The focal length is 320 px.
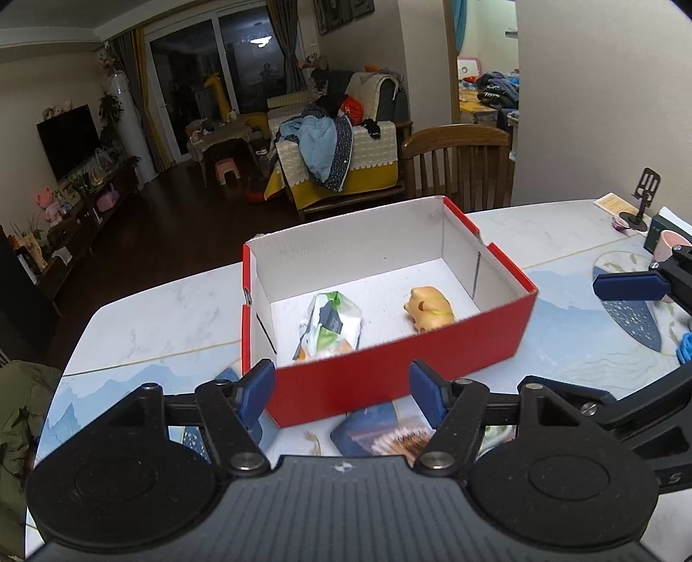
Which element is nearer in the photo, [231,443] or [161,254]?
[231,443]

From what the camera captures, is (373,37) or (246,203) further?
(246,203)

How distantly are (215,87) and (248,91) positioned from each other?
477mm

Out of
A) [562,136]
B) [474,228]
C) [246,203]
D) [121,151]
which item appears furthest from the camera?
[121,151]

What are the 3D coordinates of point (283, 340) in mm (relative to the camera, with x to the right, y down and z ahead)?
(-74, 67, 406)

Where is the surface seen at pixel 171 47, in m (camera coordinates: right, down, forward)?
(-2.319, -3.262, 3.016)

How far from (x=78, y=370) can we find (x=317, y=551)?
23.23 inches

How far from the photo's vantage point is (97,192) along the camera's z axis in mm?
2600

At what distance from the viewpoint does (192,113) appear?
3.730 m

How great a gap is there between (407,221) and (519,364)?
0.235 metres

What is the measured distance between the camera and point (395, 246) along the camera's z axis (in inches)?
17.62

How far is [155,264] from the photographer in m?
2.038

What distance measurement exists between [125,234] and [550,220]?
127.86 inches

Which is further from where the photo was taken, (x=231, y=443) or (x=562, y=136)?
(x=562, y=136)

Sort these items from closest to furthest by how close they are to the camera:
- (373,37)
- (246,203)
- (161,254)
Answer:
(373,37), (161,254), (246,203)

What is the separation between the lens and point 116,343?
0.444 metres

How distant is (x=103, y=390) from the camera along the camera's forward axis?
374 mm

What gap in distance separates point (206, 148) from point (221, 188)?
0.444 meters

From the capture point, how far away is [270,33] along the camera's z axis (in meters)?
3.263

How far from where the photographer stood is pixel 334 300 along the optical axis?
0.379 m

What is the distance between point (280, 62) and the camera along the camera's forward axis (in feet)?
11.774

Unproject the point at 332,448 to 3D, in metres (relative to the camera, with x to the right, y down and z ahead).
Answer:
(-0.009, 0.159, 0.293)

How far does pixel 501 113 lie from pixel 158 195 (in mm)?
3770
